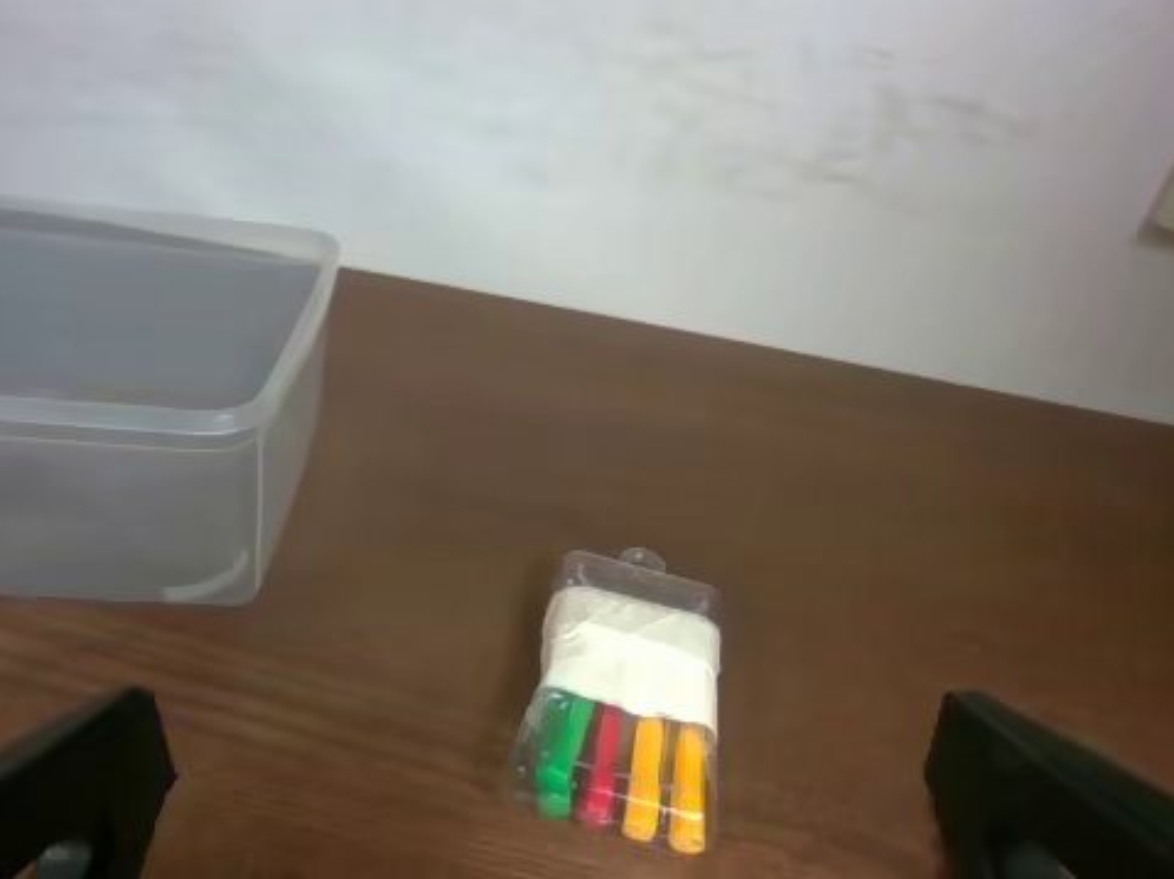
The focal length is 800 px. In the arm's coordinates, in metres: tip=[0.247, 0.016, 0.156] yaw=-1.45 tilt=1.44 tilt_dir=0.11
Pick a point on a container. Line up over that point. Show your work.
Container: at (42, 364)
Where the gripper would land: below the image
Error right in the image ≈ -0.256 m
Error up in the image ≈ 0.321 m
Image right, in the arm's axes = (cos(yaw), sin(yaw)) = (cos(-1.45), sin(-1.45)) = (0.121, -0.993)
Image up, in the arm's axes = (-sin(yaw), cos(yaw)) = (0.993, 0.121)
Move = error right × image right + error up × image up = -0.256 × (0.121, -0.993) + 0.321 × (0.993, 0.121) = (0.288, 0.293) m
New position = tip + move = (0.247, 0.016) + (0.288, 0.293) = (0.535, 0.309) m
Length of the move = √(0.288² + 0.293²) = 0.411 m
Lined up to begin with (within 0.02 m)? 0.411 ≥ 0.02, so no
